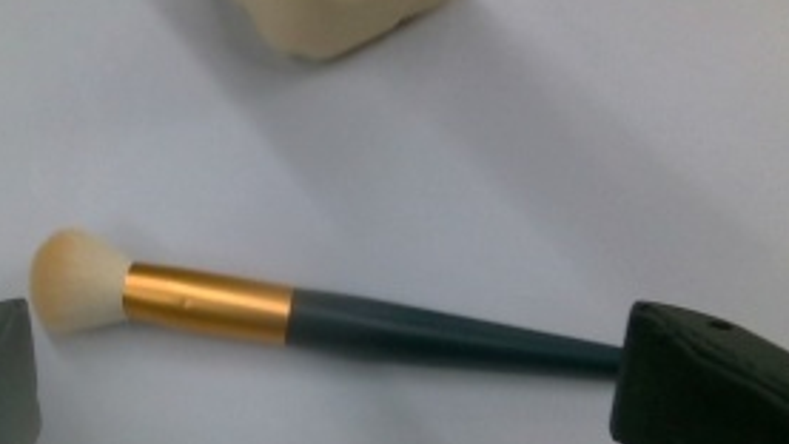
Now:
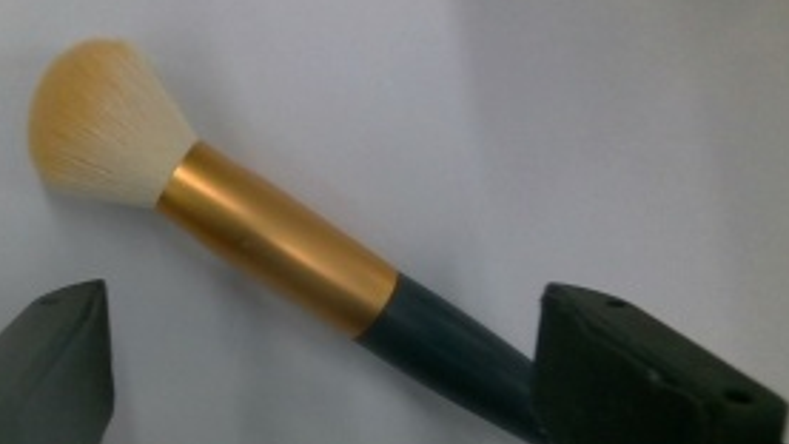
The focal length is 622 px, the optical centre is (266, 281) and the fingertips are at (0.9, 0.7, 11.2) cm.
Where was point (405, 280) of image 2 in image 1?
[303, 290]
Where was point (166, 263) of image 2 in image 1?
[147, 358]
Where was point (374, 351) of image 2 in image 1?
[304, 345]
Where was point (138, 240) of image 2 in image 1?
[123, 348]
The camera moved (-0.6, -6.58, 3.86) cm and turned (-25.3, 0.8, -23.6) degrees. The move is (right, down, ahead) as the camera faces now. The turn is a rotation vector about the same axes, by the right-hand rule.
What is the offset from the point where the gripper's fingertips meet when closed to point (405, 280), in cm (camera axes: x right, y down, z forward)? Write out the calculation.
Match in image 1: (303, 290)
Lens distortion: small
With the camera's turn undone = (303, 290) rotated by (25.3, -0.8, 23.6) degrees = (350, 21)
Shift in y = 21 − 280 = -259 px
Pixels from centre = 21 − 281 = -260 px
Depth = (focal length × move down − pixels from centre × move ahead) ÷ shift = (622 × (-6.58) − (-260) × 3.86) ÷ (-259) = (-4092.76 − (-1003.6)) ÷ (-259) = -3089.16 ÷ (-259) = 11.9 cm
Right of the camera = (x − centre x) × depth ÷ focal length = (405 − 266) × 11.9 ÷ 622 = 2.7 cm
Down from the camera = (y − centre y) × depth ÷ focal length = (280 − 281) × 11.9 ÷ 622 = 0.0 cm
Offset = (right, down, depth) − fingertips = (2.7, 0.0, 11.9) − (0.9, 0.7, 11.2) = (1.8, -0.7, 0.7) cm
Between the fingers? maybe
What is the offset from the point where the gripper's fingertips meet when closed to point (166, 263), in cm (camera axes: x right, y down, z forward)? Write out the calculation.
Match in image 1: (147, 358)
Lens distortion: small
With the camera's turn undone = (147, 358) rotated by (25.3, -0.8, 23.6) degrees = (167, 22)
Shift in y = 22 − 263 = -241 px
Pixels from centre = 22 − 281 = -259 px
Depth = (focal length × move down − pixels from centre × move ahead) ÷ shift = (622 × (-6.58) − (-259) × 3.86) ÷ (-241) = (-4092.76 − (-999.74)) ÷ (-241) = -3093.02 ÷ (-241) = 12.8 cm
Right of the camera = (x − centre x) × depth ÷ focal length = (166 − 266) × 12.8 ÷ 622 = -2.1 cm
Down from the camera = (y − centre y) × depth ÷ focal length = (263 − 281) × 12.8 ÷ 622 = -0.4 cm
Offset = (right, down, depth) − fingertips = (-2.1, -0.4, 12.8) − (0.9, 0.7, 11.2) = (-3.0, -1.1, 1.6) cm
Between the fingers? no
